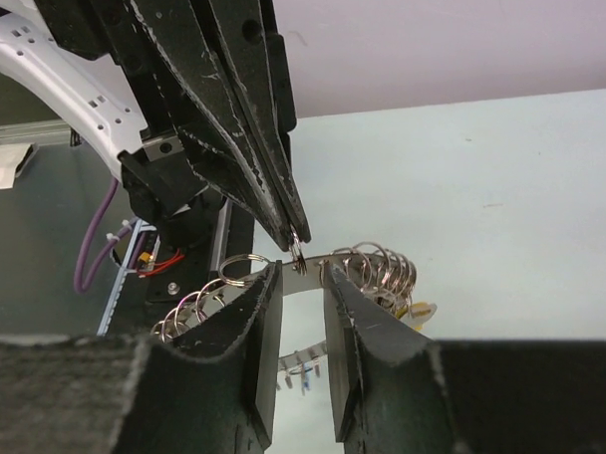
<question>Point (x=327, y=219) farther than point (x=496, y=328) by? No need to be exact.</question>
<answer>approximately 12 cm</answer>
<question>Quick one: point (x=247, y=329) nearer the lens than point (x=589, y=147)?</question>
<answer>yep</answer>
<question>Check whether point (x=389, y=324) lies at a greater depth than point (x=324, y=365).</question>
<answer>nope</answer>
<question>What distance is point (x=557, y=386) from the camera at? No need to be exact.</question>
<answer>approximately 3 cm</answer>
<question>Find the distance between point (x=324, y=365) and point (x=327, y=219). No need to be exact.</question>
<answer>approximately 20 cm</answer>
